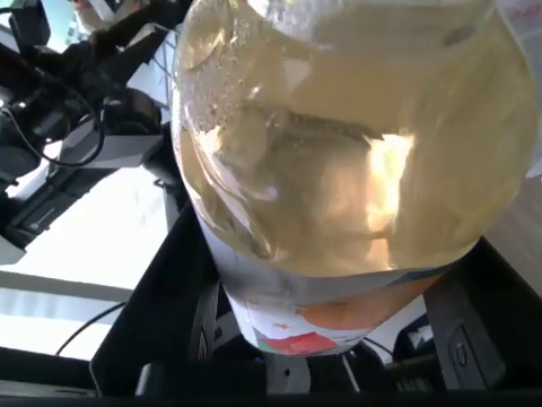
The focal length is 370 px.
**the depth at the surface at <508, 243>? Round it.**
The depth of the surface at <508, 243> is 39 cm.

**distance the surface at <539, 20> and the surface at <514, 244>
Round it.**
From the surface at <539, 20> to the surface at <514, 244> it is 25 cm.

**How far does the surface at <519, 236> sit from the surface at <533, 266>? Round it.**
Measured in 3D, the distance from the surface at <533, 266> to the surface at <519, 236> is 3 cm.

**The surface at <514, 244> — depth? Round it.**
Seen from the camera, the surface at <514, 244> lies at a depth of 39 cm.

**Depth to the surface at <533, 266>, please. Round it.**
The depth at the surface at <533, 266> is 37 cm.

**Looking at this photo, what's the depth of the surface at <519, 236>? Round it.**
Seen from the camera, the surface at <519, 236> lies at a depth of 38 cm.

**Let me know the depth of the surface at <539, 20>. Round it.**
Relative to the camera, the surface at <539, 20> sits at a depth of 40 cm.

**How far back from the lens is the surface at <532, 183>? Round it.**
The depth at the surface at <532, 183> is 39 cm.

